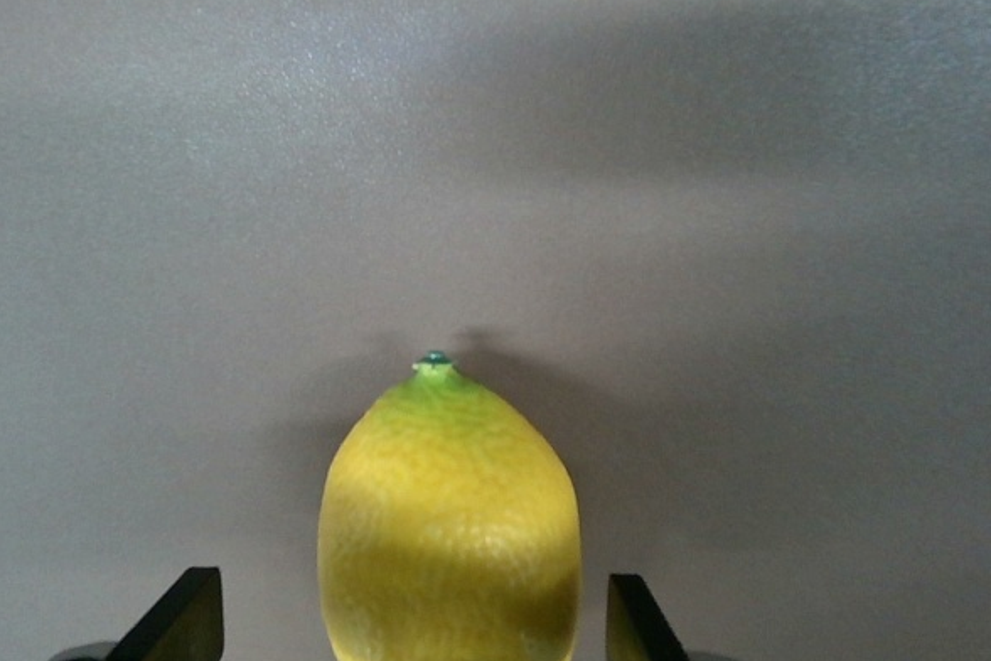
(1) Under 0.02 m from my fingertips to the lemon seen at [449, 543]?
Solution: no
